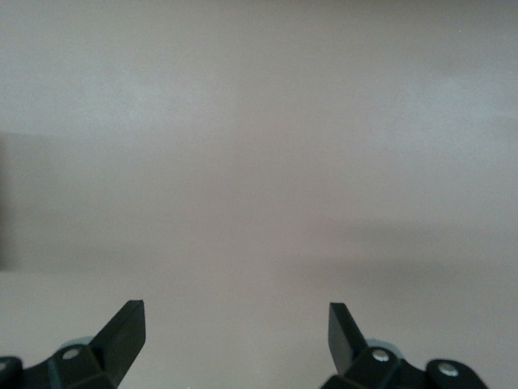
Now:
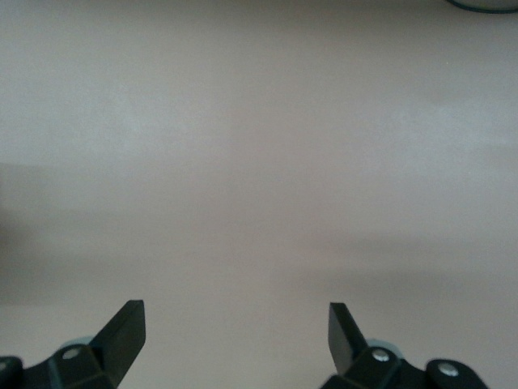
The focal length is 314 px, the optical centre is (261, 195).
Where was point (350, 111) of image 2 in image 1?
[358, 81]
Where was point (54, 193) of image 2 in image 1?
[61, 162]
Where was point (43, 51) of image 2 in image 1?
[45, 16]
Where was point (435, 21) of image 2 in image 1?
out of view
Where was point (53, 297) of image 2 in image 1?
[62, 265]
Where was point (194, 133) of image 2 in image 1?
[200, 102]
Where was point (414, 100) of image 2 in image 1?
[424, 69]
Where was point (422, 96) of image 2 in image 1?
[433, 66]
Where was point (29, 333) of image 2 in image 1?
[40, 299]
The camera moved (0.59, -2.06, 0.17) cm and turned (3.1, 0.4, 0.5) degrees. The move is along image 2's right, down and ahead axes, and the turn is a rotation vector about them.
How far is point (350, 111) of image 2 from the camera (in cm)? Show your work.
Same point in image 1: (358, 81)
Lens distortion: small
Corrected for the turn = (358, 81) rotated by (-3.1, -0.4, -0.5) degrees = (353, 99)
Parallax in y = 99 - 111 = -12 px
Pixels from centre = 99 - 195 = -96 px
Depth = (focal length * move down - pixels from centre * move ahead) / parallax = (314 * (-2.06) - (-96) * 0.17) / (-12) = (-646.84 - (-16.32)) / (-12) = -630.52 / (-12) = 52.5 cm
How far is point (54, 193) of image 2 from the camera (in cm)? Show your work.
Same point in image 1: (61, 162)
Lens distortion: small
Corrected for the turn = (61, 162) rotated by (-3.1, -0.4, -0.5) degrees = (59, 181)
Parallax in y = 181 - 193 = -12 px
Pixels from centre = 181 - 195 = -14 px
Depth = (focal length * move down - pixels from centre * move ahead) / parallax = (314 * (-2.06) - (-14) * 0.17) / (-12) = (-646.84 - (-2.38)) / (-12) = -644.46 / (-12) = 53.7 cm
